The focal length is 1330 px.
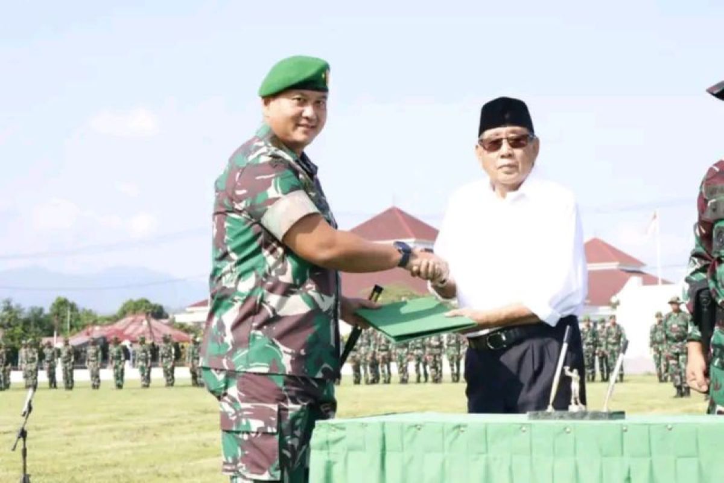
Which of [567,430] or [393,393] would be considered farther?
[393,393]

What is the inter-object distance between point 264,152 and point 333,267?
405 mm

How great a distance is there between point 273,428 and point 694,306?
2027 millimetres

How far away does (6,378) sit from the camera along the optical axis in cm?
4031

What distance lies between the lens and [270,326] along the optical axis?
12.6ft

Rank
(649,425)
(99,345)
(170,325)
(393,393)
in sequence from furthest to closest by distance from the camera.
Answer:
(170,325)
(99,345)
(393,393)
(649,425)

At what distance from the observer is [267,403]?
384 cm

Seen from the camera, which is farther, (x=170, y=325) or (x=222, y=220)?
(x=170, y=325)

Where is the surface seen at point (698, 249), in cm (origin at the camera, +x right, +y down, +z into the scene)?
(130, 3, 512)

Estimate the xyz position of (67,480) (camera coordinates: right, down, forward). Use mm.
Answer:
(-2518, 2043, 11375)

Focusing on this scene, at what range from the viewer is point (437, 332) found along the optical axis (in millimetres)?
3926

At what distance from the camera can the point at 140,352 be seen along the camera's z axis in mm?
38656

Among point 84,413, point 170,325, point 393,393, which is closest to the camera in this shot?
point 84,413

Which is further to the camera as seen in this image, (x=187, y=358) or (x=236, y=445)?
(x=187, y=358)

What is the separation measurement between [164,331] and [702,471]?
65054mm

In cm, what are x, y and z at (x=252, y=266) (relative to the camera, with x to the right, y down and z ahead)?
(-32, 7, 389)

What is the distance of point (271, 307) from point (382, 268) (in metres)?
0.35

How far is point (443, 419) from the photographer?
11.2 ft

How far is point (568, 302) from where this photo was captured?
4.49 meters

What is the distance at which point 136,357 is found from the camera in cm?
4178

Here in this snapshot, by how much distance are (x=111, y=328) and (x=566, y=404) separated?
66469 millimetres

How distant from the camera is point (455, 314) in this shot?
412 cm

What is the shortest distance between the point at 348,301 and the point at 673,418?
1257 millimetres
